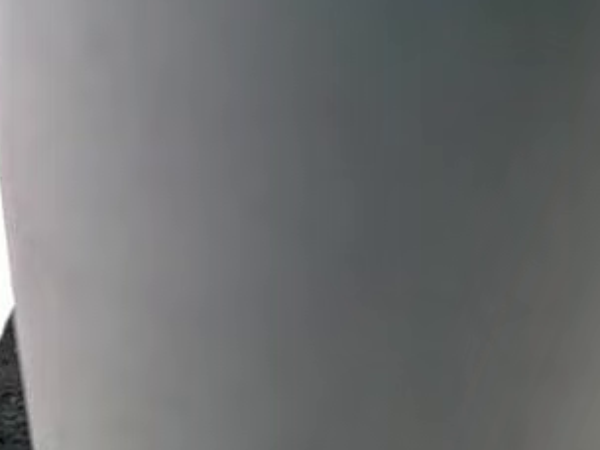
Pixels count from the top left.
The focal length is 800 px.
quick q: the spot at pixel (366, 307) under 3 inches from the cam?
yes
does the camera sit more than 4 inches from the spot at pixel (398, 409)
no
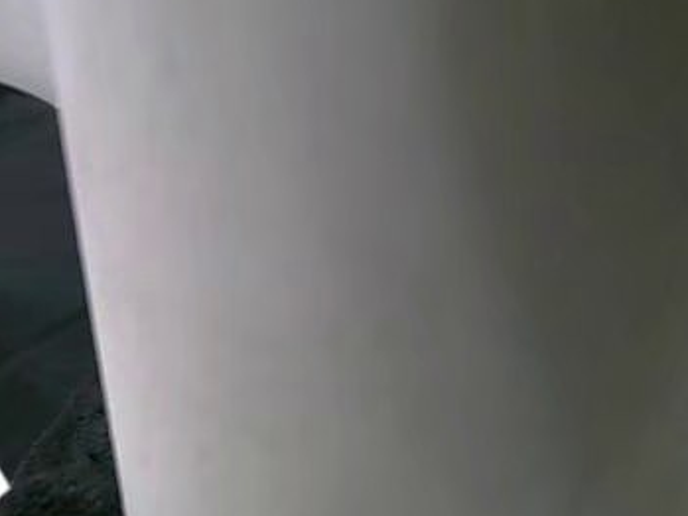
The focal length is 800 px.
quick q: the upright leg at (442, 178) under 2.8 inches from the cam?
yes
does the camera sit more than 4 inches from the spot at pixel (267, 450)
no
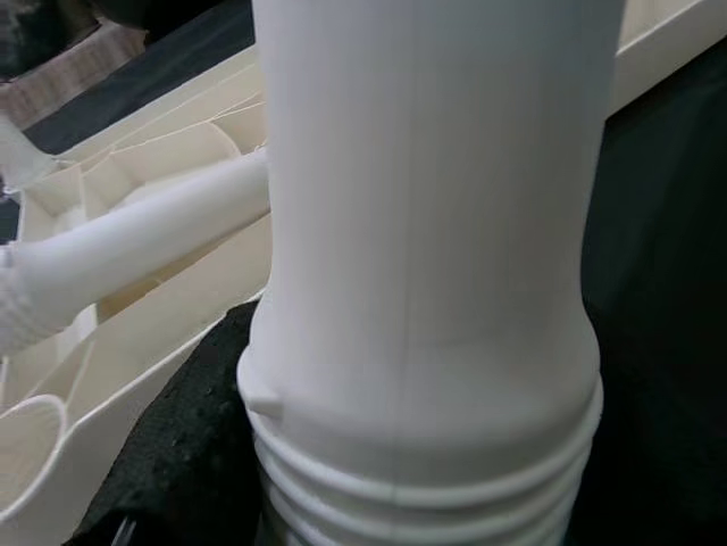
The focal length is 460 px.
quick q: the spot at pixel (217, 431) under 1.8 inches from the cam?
no
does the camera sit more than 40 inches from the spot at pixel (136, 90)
no
